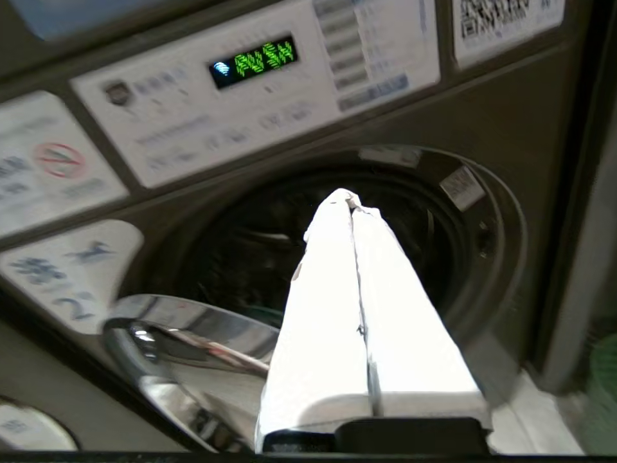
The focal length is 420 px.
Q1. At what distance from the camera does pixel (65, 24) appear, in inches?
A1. Approximately 10.8 inches.

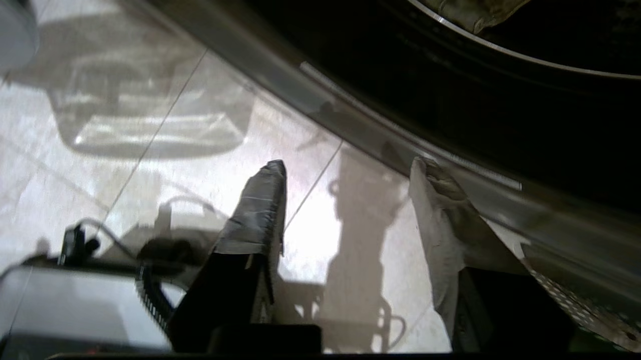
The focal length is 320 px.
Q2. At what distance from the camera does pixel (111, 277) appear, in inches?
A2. Approximately 17.0 inches.

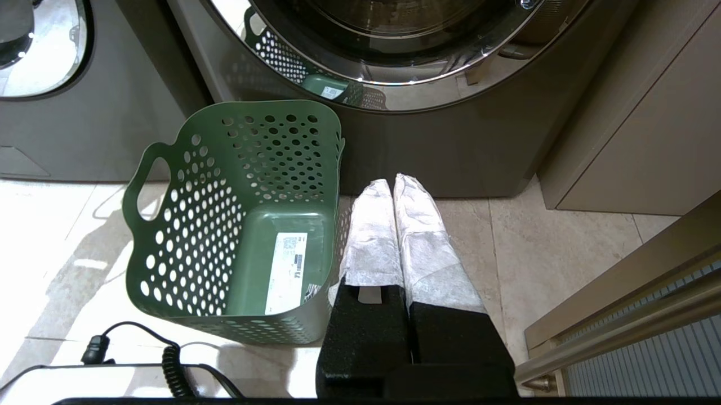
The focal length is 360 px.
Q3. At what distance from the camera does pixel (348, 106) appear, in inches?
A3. Approximately 24.7 inches.

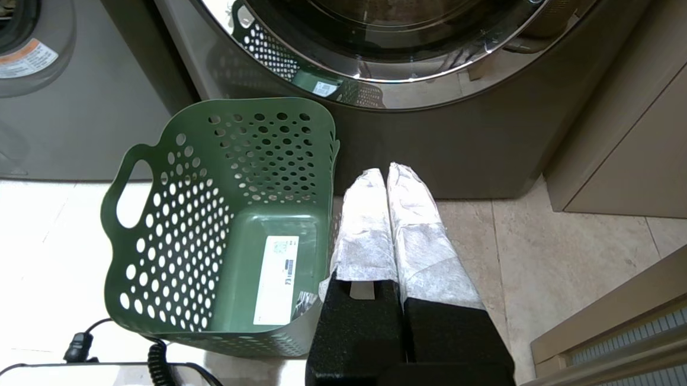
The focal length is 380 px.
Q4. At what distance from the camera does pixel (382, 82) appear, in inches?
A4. Approximately 22.3 inches.

